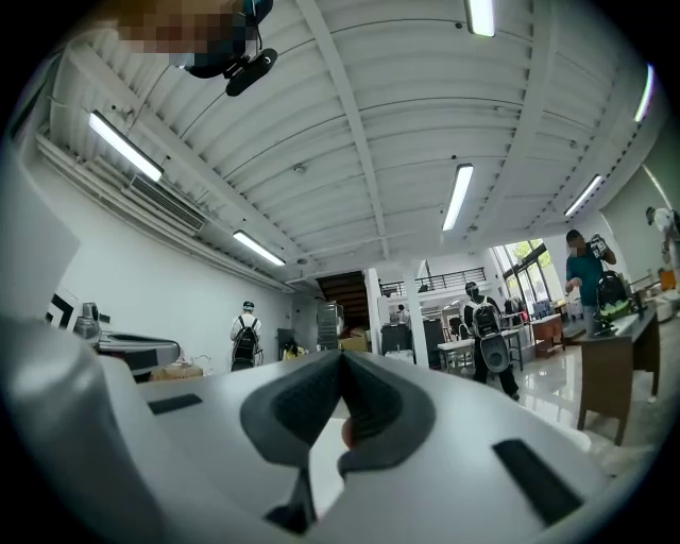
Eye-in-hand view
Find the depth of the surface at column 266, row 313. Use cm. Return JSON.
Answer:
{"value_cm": 418.5}
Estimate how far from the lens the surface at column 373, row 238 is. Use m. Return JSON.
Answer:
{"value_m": 2.783}
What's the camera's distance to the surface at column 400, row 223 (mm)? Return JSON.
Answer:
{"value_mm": 2704}
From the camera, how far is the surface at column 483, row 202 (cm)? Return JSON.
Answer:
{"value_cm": 209.9}
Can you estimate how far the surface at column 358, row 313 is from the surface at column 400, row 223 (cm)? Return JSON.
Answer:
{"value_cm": 324.0}
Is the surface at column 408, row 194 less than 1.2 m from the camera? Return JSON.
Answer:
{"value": false}
